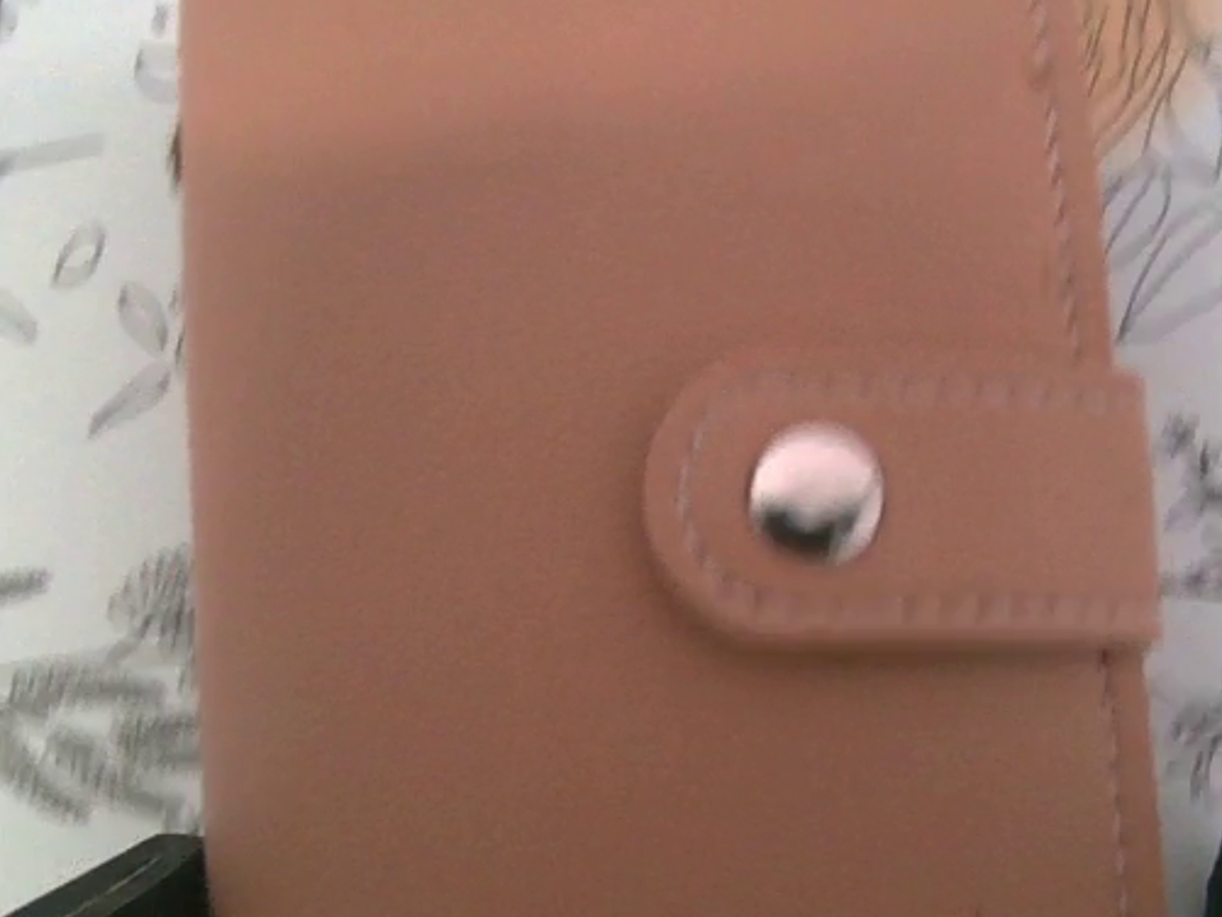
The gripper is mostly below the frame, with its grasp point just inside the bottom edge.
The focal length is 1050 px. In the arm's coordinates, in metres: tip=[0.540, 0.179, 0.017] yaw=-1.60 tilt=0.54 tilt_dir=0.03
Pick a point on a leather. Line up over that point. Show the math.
Leather: pixel (654, 837)
Spot straight below the gripper: (728, 888)
Error right in the image ≈ -0.004 m
Error up in the image ≈ 0.009 m
Image right, in the arm's axes = (cos(yaw), sin(yaw)) = (cos(-1.60), sin(-1.60)) = (-0.029, -1.000)
Image up, in the arm's axes = (-sin(yaw), cos(yaw)) = (1.000, -0.029)
Move = error right * image right + error up * image up = -0.004 * (-0.029, -1.000) + 0.009 * (1.000, -0.029) = (0.009, 0.004) m
Goal = tip + move = (0.540, 0.179) + (0.009, 0.004) = (0.549, 0.183) m
Distance to move = sqrt(0.009^2 + 0.004^2) = 0.010 m
Lined up before moving (within 0.02 m)? 0.010 < 0.02, so yes
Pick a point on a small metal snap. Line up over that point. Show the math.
Small metal snap: pixel (813, 501)
Spot straight below the gripper: (728, 888)
Error right in the image ≈ 0.007 m
Error up in the image ≈ 0.033 m
Image right, in the arm's axes = (cos(yaw), sin(yaw)) = (cos(-1.60), sin(-1.60)) = (-0.029, -1.000)
Image up, in the arm's axes = (-sin(yaw), cos(yaw)) = (1.000, -0.029)
Move = error right * image right + error up * image up = 0.007 * (-0.029, -1.000) + 0.033 * (1.000, -0.029) = (0.033, -0.008) m
Goal = tip + move = (0.540, 0.179) + (0.033, -0.008) = (0.573, 0.171) m
Distance to move = sqrt(0.033^2 + (-0.008)^2) = 0.034 m
Lined up before moving (within 0.02 m)? 0.034 >= 0.02, so no
